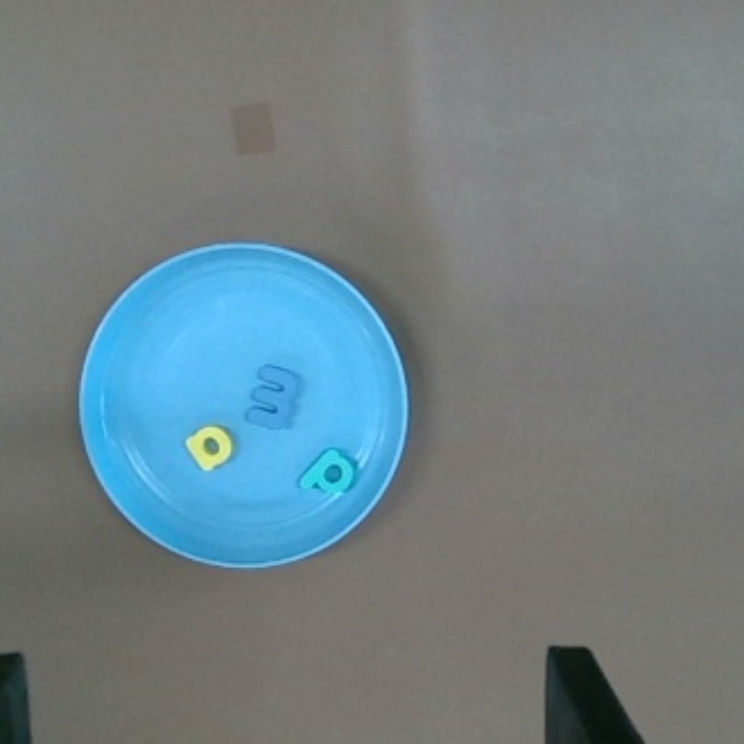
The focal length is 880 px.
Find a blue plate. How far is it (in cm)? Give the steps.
Pixel: (240, 338)
Endpoints: (80, 405), (408, 405)
Span in the image = 408 - 80 = 328 px
Actual span ≈ 19.8 cm
Distance = focal length * actual span / span in the image = 880 * 19.8 / 328 = 53.1 cm
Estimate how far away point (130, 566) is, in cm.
56.2
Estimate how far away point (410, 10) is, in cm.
52.6
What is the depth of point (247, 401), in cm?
54.5
